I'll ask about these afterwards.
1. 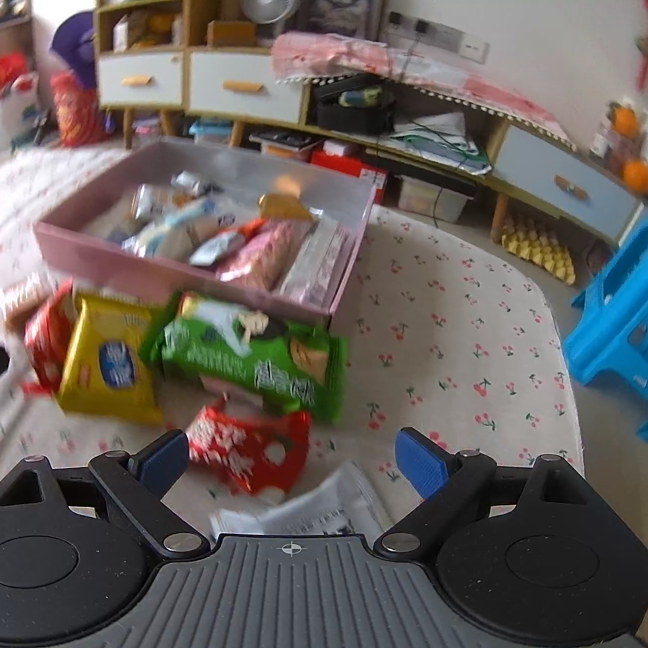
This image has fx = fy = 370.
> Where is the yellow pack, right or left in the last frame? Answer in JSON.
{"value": "left"}
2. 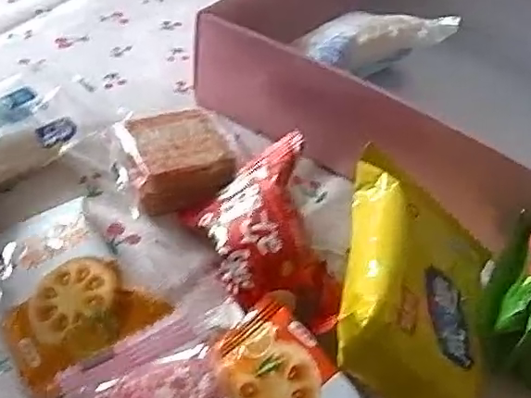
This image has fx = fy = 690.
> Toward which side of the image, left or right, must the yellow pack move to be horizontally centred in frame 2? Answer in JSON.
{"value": "left"}
